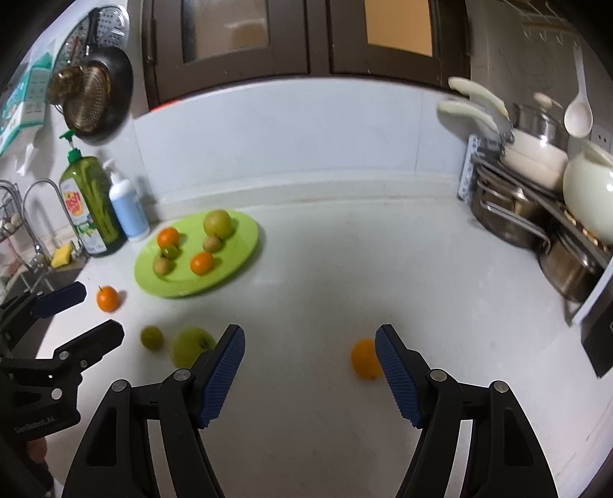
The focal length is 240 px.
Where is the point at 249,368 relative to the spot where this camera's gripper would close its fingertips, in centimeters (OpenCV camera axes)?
(-6.1, 6.8, 8.4)

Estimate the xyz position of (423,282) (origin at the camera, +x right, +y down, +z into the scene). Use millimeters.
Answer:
(152, 25, 290)

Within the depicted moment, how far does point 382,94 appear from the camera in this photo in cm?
34.7

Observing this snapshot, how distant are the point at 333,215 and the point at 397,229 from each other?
119mm

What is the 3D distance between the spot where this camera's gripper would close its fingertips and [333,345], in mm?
115

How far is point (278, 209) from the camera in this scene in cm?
45.5

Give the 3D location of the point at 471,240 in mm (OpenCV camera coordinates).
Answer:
(296, -41, 358)

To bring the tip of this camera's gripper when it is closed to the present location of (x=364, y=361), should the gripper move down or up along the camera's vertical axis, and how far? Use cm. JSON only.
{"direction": "down", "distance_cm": 4.8}

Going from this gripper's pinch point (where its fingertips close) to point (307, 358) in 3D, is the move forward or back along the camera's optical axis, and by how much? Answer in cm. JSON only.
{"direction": "forward", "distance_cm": 9.2}

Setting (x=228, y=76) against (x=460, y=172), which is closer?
(x=228, y=76)

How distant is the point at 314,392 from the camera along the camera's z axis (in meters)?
0.193

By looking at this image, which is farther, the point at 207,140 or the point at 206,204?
the point at 206,204

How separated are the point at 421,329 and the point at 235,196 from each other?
410mm

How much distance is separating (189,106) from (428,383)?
505 mm

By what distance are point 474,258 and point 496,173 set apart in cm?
18.8

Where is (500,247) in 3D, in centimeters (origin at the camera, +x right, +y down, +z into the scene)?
(36.0, -3.0, 33.9)

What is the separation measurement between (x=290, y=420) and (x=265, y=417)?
0.023 metres

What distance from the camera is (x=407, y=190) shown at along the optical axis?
470mm

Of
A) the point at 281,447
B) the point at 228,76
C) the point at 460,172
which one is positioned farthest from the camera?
the point at 460,172

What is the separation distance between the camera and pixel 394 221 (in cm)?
40.5

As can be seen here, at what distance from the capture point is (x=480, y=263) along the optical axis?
310 millimetres

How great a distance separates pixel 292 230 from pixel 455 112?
1.322 ft

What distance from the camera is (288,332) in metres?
0.246

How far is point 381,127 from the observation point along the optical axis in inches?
15.46

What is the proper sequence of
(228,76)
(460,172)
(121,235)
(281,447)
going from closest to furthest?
(281,447) < (228,76) < (121,235) < (460,172)

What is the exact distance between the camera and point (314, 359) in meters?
0.220
